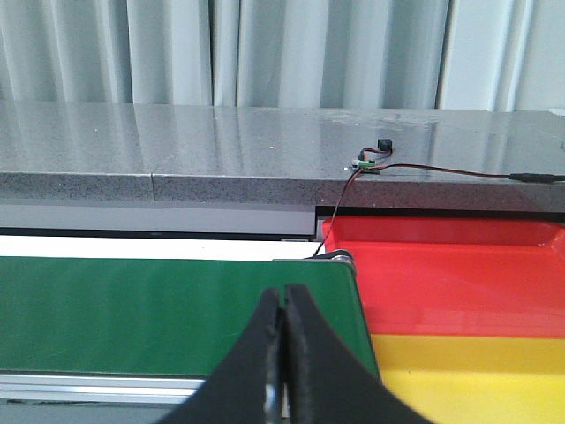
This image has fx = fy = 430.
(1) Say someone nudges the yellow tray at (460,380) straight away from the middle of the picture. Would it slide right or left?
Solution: right
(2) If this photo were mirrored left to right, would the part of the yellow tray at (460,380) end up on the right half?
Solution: no
